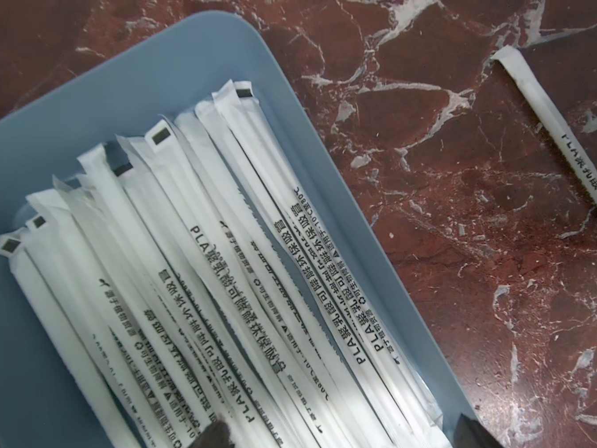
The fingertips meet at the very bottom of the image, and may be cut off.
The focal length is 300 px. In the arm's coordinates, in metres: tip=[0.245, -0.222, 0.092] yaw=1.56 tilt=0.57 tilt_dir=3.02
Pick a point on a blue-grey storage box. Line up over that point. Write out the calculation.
Blue-grey storage box: at (218, 54)
Where the gripper would land: (334, 374)
Offset right in the picture ≈ -0.065 m
Offset up in the picture ≈ 0.164 m
Picture right, in the arm's axes = (cos(yaw), sin(yaw)) = (cos(1.56), sin(1.56)) = (0.011, 1.000)
Picture up, in the arm's axes = (-sin(yaw), cos(yaw)) = (-1.000, 0.011)
Move = offset right * picture right + offset up * picture up = -0.065 * (0.011, 1.000) + 0.164 * (-1.000, 0.011) = (-0.165, -0.063) m
Goal = tip + move = (0.245, -0.222) + (-0.165, -0.063) = (0.080, -0.285) m
Distance to move = sqrt((-0.165)^2 + (-0.063)^2) = 0.177 m
Lined up before moving (within 0.02 m)? 0.177 >= 0.02, so no
